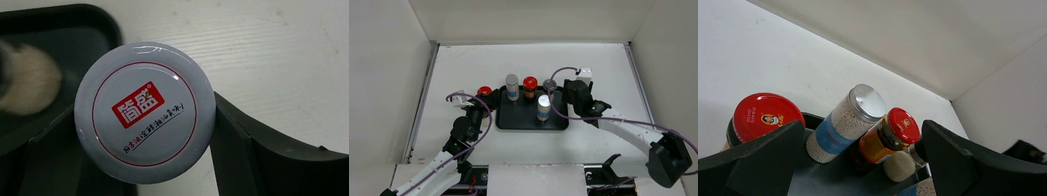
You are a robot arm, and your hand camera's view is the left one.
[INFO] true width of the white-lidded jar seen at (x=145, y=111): 60 millimetres
